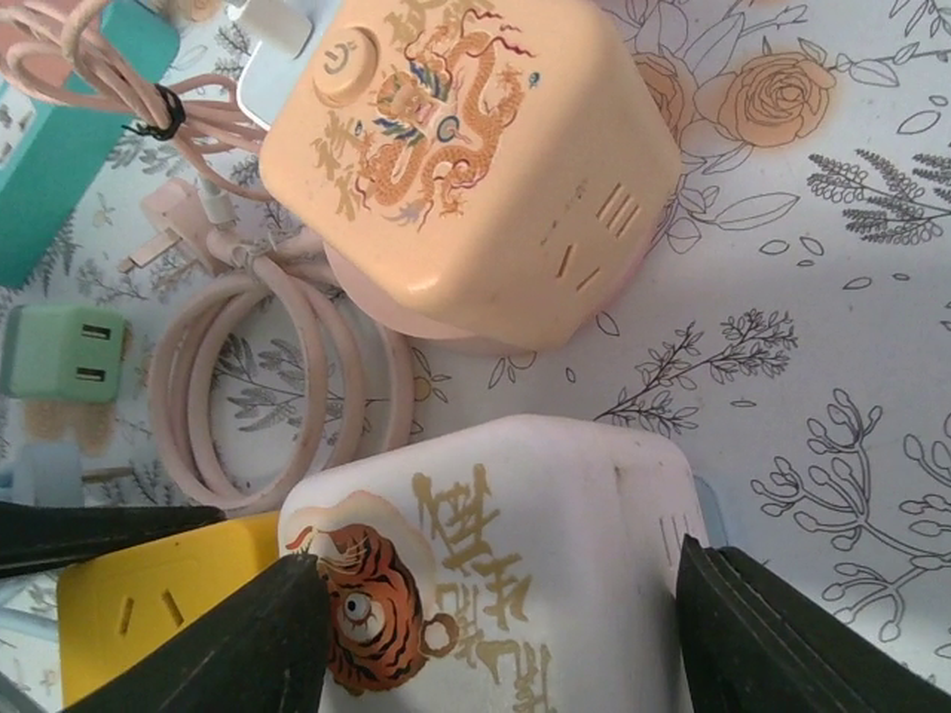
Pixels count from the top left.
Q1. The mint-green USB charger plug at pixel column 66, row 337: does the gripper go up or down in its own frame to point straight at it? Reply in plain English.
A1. For pointing at the mint-green USB charger plug at pixel column 66, row 337, the required vertical shift in the gripper's frame is down.

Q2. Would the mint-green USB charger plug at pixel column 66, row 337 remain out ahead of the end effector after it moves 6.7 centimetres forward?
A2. yes

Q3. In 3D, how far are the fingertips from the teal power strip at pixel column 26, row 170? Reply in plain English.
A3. The distance from the fingertips to the teal power strip at pixel column 26, row 170 is 31.7 centimetres.

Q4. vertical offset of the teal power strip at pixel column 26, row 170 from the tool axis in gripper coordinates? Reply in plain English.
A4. For the arm to point straight at the teal power strip at pixel column 26, row 170, its up/down shift in the tool frame is 2.7 centimetres up.

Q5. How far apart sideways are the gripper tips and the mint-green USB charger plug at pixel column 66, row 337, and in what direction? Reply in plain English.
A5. I need to move sideways to line up with the mint-green USB charger plug at pixel column 66, row 337, and the move is 18.4 centimetres to the left.

